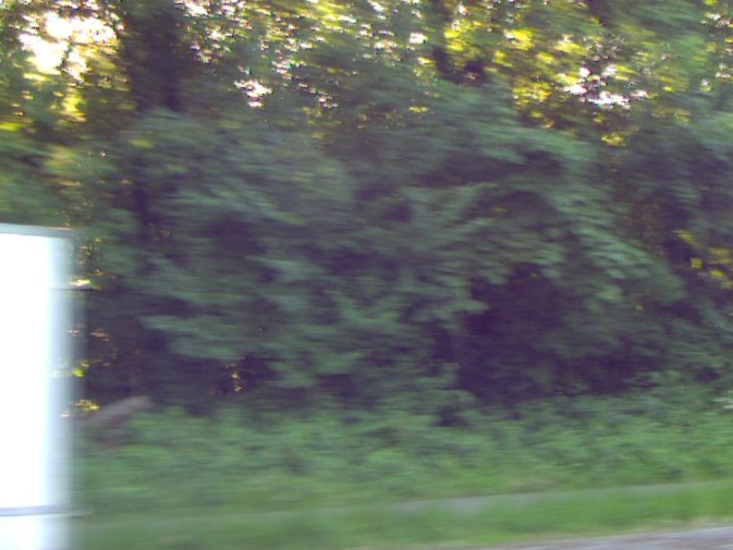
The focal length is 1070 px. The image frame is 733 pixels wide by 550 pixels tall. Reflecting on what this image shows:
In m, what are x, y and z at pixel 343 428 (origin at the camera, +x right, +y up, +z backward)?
(-0.35, -2.11, -15.22)

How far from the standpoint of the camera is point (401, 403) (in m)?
15.9

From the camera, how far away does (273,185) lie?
14851 millimetres

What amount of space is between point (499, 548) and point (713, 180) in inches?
435

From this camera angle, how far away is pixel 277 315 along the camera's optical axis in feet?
59.4

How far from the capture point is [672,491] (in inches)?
472

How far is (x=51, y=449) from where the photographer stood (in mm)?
5916

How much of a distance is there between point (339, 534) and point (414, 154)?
7526 millimetres

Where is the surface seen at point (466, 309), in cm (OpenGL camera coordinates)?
(183, -64, -2020)

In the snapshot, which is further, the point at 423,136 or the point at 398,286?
the point at 398,286

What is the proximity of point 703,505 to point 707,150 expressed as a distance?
344 inches

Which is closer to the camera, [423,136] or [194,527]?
[194,527]

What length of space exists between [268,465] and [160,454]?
4.88 ft

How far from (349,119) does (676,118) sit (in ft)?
20.8

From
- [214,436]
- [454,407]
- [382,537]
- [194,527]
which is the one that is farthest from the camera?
[454,407]

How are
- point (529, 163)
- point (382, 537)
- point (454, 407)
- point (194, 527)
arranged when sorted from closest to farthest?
point (194, 527), point (382, 537), point (529, 163), point (454, 407)

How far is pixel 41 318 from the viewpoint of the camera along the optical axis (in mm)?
5988

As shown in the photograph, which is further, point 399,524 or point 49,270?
point 399,524

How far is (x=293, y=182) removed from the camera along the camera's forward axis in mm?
14815

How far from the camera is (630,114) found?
18.5 meters

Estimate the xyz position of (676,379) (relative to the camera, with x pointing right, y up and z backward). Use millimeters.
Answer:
(5466, -1792, -19383)

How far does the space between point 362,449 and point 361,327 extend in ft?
5.98

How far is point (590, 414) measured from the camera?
18215mm
